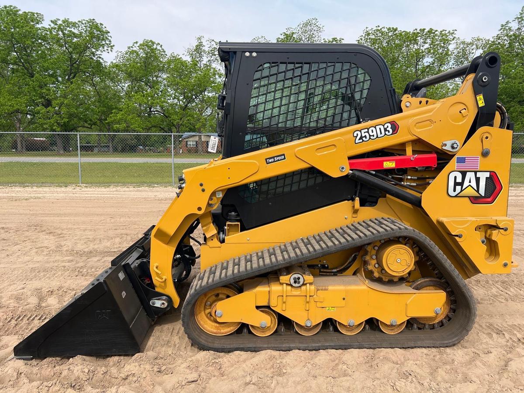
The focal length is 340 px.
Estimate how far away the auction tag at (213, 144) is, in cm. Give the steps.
Edges: (214, 136), (211, 152)
Physical span ≈ 17.5 cm
Span in the image = √((214 − 211)² + (152 − 136)²) = 16 px
Distance = focal length × physical span / span in the image = 340 × 17.5 / 16 = 371.9 cm
